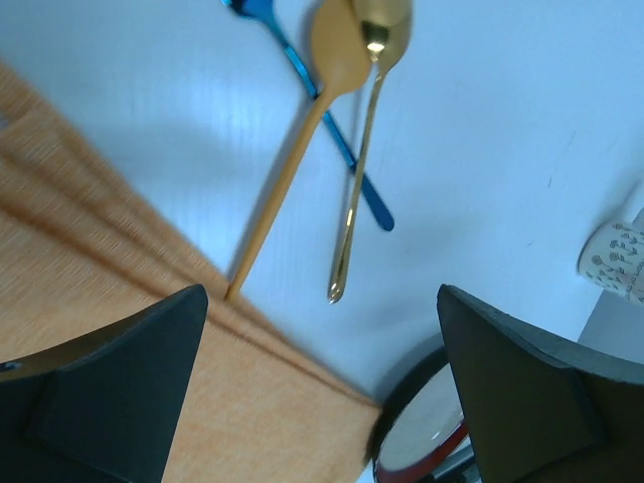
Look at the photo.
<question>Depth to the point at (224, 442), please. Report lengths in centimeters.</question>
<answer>Approximately 27.6 cm.</answer>
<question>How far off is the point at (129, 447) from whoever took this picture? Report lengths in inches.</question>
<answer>Close to 3.6 in.</answer>
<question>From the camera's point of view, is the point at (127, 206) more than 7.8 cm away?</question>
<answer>yes</answer>
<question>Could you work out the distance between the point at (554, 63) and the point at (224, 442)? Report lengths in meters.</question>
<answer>Close to 0.370 m.</answer>
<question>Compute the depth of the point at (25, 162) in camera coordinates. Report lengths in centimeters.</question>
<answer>14.1 cm, roughly.</answer>
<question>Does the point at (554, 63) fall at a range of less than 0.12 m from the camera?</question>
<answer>no</answer>
